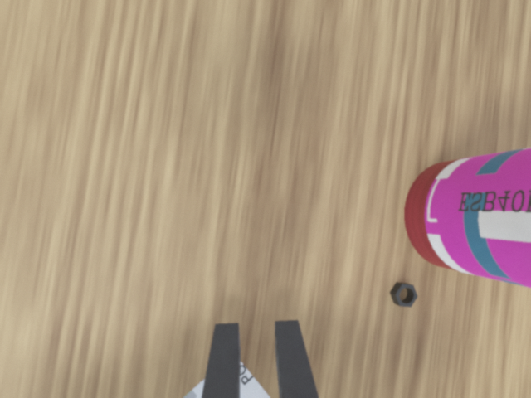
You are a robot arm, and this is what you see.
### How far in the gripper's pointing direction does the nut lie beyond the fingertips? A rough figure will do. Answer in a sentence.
In the gripper's forward direction, the gap from the tips to the nut measures 3 cm.

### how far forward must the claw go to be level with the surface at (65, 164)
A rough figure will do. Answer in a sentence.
Along where the gripper points, the separation between its tips and the surface at (65, 164) is 3 cm.

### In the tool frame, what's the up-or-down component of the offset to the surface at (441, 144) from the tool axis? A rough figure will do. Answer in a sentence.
In the end effector frame, the vertical misalignment between the approach axis and the surface at (441, 144) is 5 cm up.

